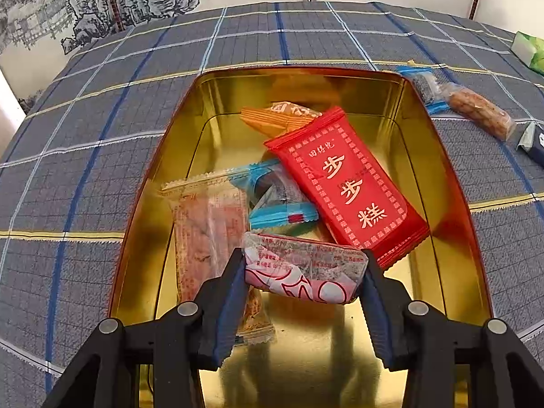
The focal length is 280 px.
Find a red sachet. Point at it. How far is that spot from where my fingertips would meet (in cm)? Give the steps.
Where the fingertips would meet: at (303, 257), depth ≈ 13.1 cm
Red sachet: at (364, 211), depth ≈ 16.6 cm
Forward = object depth - fingertip depth = 16.6 - 13.1 = 3.5 cm
Right of the fingertips ≈ 3.7 cm
Down from the fingertips ≈ -1.9 cm
Straight-line distance = √(forward² + right² + down²) = √(3.5² + 3.7² + (-1.9)²) = 5.4 cm
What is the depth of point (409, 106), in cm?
20.5
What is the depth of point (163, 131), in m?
0.24
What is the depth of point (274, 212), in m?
0.16
